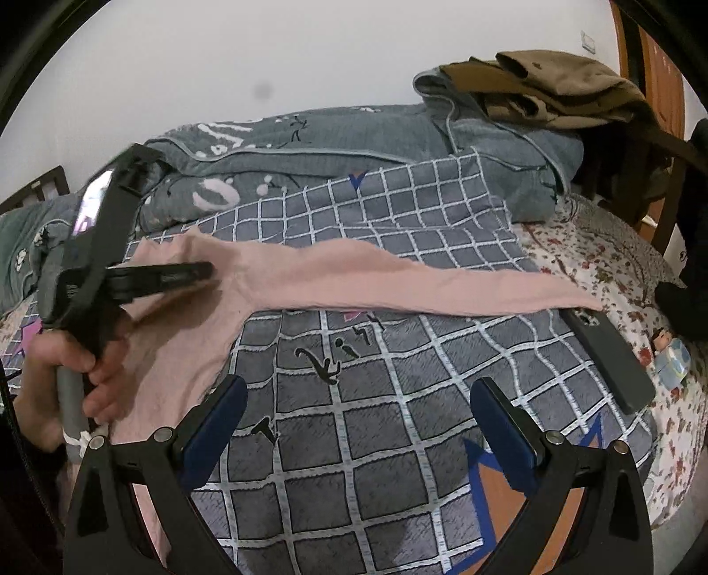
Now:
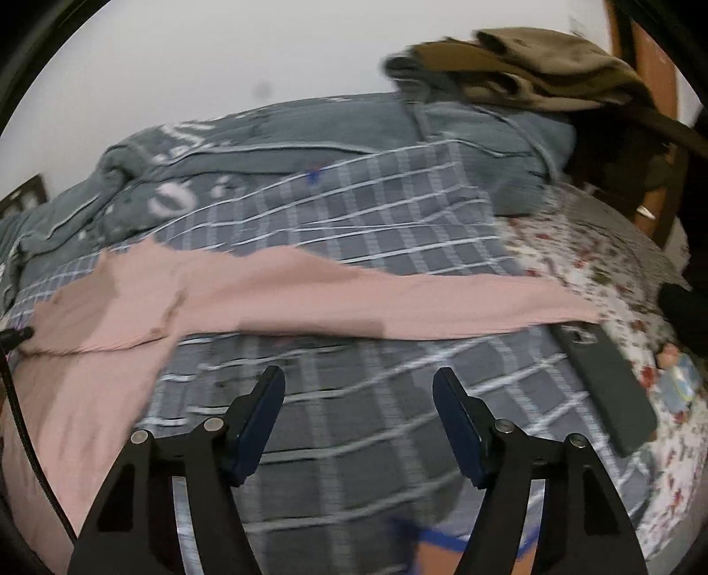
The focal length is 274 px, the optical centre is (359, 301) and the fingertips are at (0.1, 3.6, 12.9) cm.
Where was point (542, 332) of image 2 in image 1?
[557, 315]
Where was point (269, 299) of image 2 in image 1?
[334, 282]
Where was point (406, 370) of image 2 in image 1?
[454, 337]
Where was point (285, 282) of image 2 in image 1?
[347, 269]
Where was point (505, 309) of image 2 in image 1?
[525, 296]
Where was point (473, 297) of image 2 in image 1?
[499, 286]
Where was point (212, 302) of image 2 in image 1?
[275, 285]
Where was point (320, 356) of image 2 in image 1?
[384, 327]
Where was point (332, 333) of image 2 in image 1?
[391, 309]
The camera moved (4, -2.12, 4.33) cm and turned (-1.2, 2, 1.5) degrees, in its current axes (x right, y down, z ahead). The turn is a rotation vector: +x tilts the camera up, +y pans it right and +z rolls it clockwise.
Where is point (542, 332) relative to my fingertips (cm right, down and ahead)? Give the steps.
Match in image 1: (557, 315)
Lens distortion: too large to triangulate
Estimated depth: about 18.7 cm
Right of the camera: about 15.1 cm
Down from the camera: about 2.5 cm
Offset = (right, down, depth) - fingertips = (15.1, 2.5, 18.7) - (0.1, 3.6, 12.9) = (15.0, -1.1, 5.8) cm
Between the fingers? no
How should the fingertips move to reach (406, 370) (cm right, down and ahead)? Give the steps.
Match in image 1: (454, 337)
Lens distortion: small
Corrected for the turn = (454, 337) rotated by (1.2, -2, -1.5) degrees = (444, 328)
Disparity in y = 328 - 370 = -42 px
Pixels from centre = 328 - 301 = 27 px
Depth = (focal length * move down - pixels from centre * move ahead) / disparity = (274 * (-2.12) - 27 * 4.33) / (-42) = (-580.88 - 116.91) / (-42) = -697.79 / (-42) = 16.6 cm
Right of the camera: about 3.0 cm
Down from the camera: about 4.3 cm
Offset = (right, down, depth) - fingertips = (3.0, 4.3, 16.6) - (0.1, 3.6, 12.9) = (2.9, 0.7, 3.7) cm
Between the fingers? no
